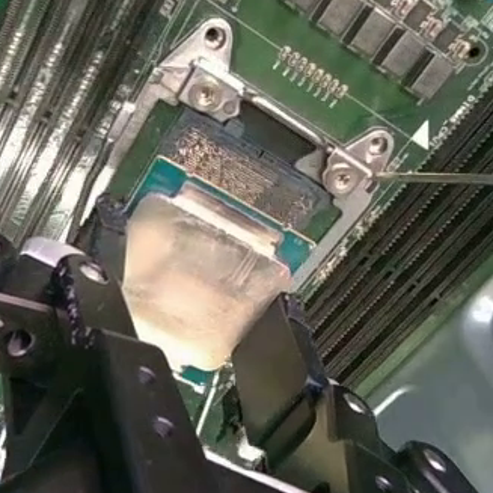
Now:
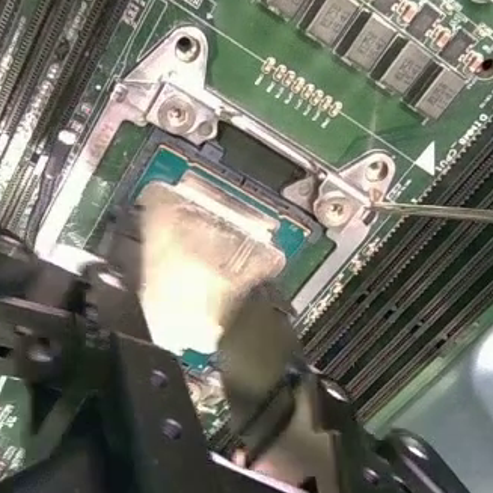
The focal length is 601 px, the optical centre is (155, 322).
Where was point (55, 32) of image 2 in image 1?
[101, 23]
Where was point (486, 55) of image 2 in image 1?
[473, 43]
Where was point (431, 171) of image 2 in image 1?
[426, 146]
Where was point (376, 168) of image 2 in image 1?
[377, 143]
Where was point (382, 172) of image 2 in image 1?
[382, 147]
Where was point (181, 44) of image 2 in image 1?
[210, 34]
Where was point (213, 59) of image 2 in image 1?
[237, 47]
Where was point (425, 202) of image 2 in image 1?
[422, 171]
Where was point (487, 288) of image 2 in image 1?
[476, 252]
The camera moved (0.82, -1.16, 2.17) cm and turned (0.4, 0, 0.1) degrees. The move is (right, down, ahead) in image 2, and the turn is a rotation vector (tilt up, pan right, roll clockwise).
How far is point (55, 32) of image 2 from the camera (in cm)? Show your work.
Same point in image 1: (101, 23)
Lens distortion: small
With the camera's turn undone = (101, 23) rotated by (-0.4, 0, -0.1) degrees = (101, 28)
Disparity in x = 101 - 55 = 46 px
Pixels from centre = 101 - 155 = -54 px
Depth = (focal length · move right - pixels from centre · move ahead) / disparity = (601 · 0.82 - (-54) · 2.17) / 46 = (492.82 - (-117.18)) / 46 = 610 / 46 = 13.3 cm
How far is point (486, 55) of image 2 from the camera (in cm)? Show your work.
Same point in image 1: (473, 43)
Lens distortion: too large to triangulate
Estimated depth ≈ 13.4 cm
